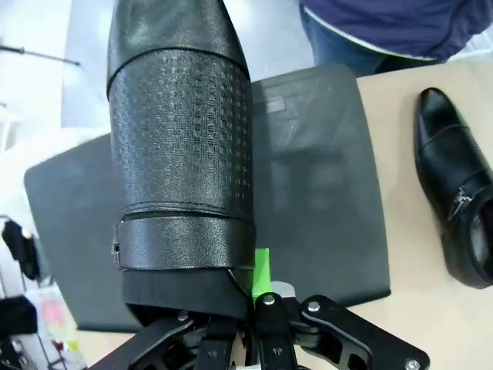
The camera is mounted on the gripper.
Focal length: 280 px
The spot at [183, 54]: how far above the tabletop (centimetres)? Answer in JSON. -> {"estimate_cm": 26.1}
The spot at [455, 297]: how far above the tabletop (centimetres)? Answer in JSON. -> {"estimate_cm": 0.0}
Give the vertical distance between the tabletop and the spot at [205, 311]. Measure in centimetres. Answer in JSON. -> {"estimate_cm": 26.6}
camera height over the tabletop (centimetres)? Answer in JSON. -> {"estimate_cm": 36.0}
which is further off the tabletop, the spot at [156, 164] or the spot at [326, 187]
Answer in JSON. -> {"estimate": "spot at [156, 164]"}
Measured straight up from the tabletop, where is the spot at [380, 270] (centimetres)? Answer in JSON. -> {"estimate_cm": 6.7}
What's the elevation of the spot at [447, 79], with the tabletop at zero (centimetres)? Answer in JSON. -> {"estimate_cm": 0.0}
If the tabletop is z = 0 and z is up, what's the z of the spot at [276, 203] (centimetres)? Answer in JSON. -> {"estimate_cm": 9.1}
